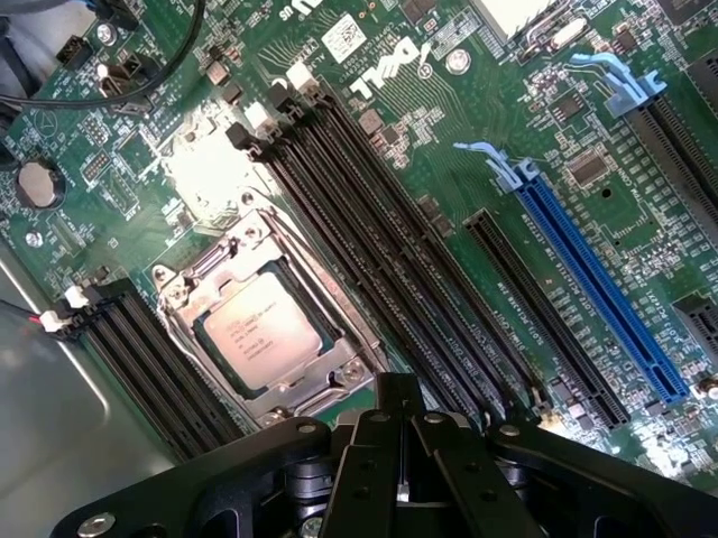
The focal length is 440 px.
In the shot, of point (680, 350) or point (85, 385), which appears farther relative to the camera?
point (85, 385)

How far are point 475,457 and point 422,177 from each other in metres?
0.101

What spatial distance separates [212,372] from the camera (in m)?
0.196

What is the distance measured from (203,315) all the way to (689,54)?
19.6 cm

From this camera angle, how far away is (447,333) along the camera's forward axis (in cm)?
16.7

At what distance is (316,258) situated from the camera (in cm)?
17.5

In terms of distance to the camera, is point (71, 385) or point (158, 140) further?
point (71, 385)

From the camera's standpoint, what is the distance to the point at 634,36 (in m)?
0.137

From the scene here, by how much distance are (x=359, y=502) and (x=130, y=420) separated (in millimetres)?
182

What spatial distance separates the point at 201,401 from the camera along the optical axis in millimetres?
203

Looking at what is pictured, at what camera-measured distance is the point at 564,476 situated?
8.9 cm

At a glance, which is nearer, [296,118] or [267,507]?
[267,507]

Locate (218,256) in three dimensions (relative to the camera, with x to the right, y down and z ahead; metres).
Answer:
(-0.058, -0.008, 0.182)

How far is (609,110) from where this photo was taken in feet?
0.465

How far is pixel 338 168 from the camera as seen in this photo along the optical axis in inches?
6.39

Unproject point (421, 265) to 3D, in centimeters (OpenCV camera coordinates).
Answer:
(2.3, -0.3, 16.3)

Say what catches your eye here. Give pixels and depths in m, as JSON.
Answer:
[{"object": "cpu", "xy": [266, 332], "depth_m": 0.181}]

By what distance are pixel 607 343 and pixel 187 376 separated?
0.174m
